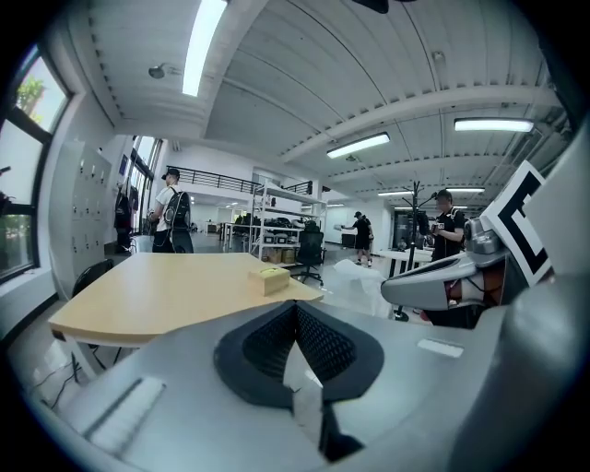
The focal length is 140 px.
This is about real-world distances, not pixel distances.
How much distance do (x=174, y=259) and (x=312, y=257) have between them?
228.8 centimetres

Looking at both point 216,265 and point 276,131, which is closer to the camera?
point 216,265

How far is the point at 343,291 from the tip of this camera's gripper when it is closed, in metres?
2.463

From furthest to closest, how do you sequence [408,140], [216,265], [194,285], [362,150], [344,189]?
[344,189] > [362,150] > [408,140] > [216,265] > [194,285]

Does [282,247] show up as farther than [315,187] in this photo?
No

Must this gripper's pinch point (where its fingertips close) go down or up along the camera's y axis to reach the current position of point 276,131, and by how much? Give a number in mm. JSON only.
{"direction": "up", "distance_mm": 2028}

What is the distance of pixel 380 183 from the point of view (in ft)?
13.841

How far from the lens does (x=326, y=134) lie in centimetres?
209.2

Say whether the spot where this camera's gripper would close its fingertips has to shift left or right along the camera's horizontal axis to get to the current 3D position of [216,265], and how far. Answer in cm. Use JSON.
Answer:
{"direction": "left", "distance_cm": 53.0}

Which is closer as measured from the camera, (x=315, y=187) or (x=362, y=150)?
(x=362, y=150)

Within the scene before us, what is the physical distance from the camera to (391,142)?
6.786ft

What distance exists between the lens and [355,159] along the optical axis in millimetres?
2494

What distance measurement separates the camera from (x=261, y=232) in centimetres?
259.5

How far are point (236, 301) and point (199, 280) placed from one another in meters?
0.265

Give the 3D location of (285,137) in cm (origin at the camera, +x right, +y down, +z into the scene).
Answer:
(-19.7, -197.1, 248.1)

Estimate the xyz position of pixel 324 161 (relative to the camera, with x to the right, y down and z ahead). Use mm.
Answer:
(759, -1924, 3365)

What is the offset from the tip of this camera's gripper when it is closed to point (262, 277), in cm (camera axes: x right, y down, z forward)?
(-13.8, 11.4, 42.0)

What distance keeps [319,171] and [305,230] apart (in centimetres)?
218.6

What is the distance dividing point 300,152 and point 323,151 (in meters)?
0.562

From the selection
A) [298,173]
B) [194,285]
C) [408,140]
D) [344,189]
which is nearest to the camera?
[194,285]

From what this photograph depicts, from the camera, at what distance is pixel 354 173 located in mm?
3707

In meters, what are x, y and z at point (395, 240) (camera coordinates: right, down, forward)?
(4.637, 0.239, 5.587)

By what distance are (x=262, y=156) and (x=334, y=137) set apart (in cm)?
171.4

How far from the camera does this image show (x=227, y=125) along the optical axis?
203.7 centimetres

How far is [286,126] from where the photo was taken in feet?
7.017

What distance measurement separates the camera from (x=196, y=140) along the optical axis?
6.722 feet

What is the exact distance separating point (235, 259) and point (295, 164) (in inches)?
131.94
